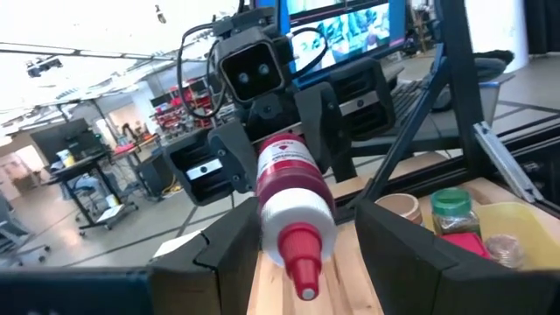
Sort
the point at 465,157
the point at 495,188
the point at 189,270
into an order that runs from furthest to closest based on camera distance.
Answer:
the point at 465,157, the point at 495,188, the point at 189,270

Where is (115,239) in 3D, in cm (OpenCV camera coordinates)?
(-196.1, 93.1, 330.8)

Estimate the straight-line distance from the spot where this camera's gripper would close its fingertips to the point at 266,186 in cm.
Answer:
1.9

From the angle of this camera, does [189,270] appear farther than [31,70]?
No

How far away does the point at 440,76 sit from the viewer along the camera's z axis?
481 millimetres

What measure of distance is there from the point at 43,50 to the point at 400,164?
5.49 m

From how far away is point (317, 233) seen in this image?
0.10 meters

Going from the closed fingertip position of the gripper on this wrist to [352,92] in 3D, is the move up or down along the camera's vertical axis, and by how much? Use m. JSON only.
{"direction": "up", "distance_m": 0.074}

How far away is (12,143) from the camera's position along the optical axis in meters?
4.55

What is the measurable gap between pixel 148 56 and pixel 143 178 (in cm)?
213.8

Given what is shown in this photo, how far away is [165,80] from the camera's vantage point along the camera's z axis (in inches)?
193.85

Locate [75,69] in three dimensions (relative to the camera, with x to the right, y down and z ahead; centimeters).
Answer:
(-338.5, -148.4, 458.6)

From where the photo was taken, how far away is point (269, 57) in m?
0.23

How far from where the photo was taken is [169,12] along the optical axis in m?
4.65

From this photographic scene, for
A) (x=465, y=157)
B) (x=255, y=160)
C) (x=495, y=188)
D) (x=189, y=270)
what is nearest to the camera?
(x=189, y=270)

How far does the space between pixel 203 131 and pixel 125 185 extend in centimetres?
467.8

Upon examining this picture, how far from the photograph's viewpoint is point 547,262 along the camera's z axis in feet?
0.95

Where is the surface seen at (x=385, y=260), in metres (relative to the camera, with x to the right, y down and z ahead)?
(0.030, 0.029, 0.082)

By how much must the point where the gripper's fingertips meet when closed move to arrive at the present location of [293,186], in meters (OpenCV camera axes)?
(-0.006, -0.009, 0.003)

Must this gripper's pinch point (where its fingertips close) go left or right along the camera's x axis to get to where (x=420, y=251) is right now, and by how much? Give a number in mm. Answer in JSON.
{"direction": "right", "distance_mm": 22}

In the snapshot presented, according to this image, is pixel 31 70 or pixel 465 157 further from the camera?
pixel 31 70

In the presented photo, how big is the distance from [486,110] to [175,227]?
2989mm

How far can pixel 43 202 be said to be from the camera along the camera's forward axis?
4729 mm

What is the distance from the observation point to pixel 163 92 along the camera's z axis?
4951mm

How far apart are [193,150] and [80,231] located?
490.6 cm

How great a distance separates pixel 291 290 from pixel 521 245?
305 mm

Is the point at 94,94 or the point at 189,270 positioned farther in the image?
the point at 94,94
